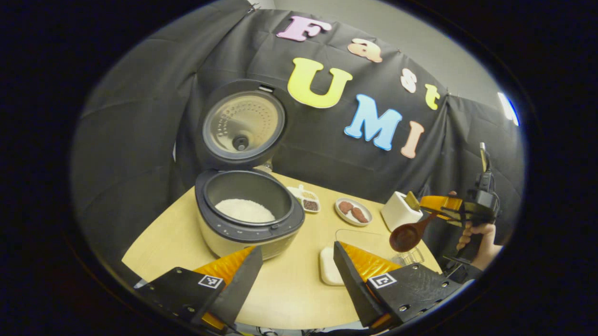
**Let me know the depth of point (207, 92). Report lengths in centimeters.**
61.4 cm

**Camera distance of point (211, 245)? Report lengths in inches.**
9.7 in

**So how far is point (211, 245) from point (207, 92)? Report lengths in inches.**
31.8 in

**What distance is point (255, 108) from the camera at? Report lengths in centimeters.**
32.1 cm

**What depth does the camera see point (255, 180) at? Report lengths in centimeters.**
41.3 cm

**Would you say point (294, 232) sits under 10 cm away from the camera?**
No

